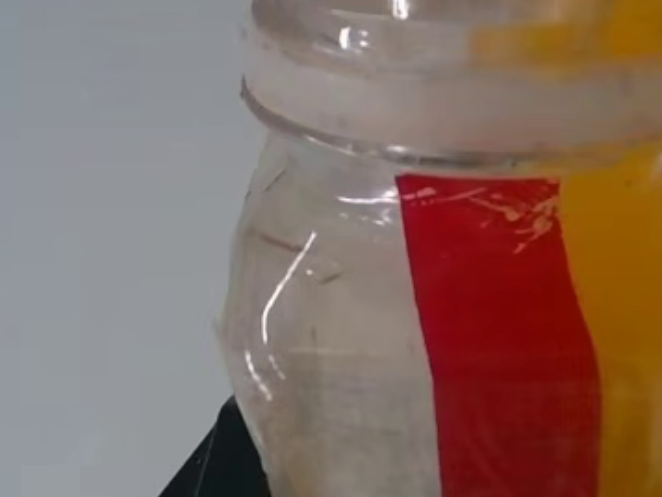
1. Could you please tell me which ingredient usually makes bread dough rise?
Yeast
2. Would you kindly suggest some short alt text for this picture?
Close-up of a transparent container with red and yellow-orange sections against a plain grey background.
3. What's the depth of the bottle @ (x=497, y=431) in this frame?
5.5 centimeters
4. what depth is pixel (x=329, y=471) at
6.0 centimeters
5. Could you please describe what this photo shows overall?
A clear, shiny container fills the right side of the view, with a red strip and a yellow-orange area on it. Behind it is a plain pale grey background, and something black shows near the bottom left.
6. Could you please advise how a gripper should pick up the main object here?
Close gently around its sides with even pressure, as the clear surface may be slippery or easily dented.
